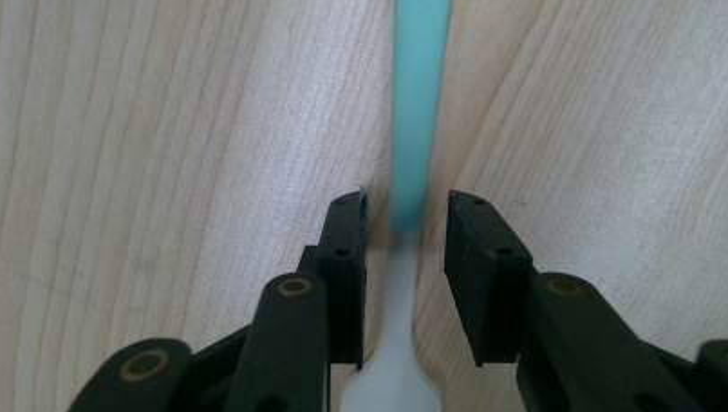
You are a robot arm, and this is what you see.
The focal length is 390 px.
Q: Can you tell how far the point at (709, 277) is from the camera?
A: approximately 11.1 cm
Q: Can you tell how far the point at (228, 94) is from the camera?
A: approximately 11.1 cm
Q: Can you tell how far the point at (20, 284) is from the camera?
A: approximately 12.9 cm
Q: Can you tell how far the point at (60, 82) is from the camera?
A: approximately 11.4 cm
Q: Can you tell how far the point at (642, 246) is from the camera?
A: approximately 11.1 cm
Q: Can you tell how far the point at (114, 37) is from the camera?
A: approximately 11.0 cm
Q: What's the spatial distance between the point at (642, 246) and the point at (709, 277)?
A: approximately 2.1 cm
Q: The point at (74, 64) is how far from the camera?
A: approximately 11.2 cm
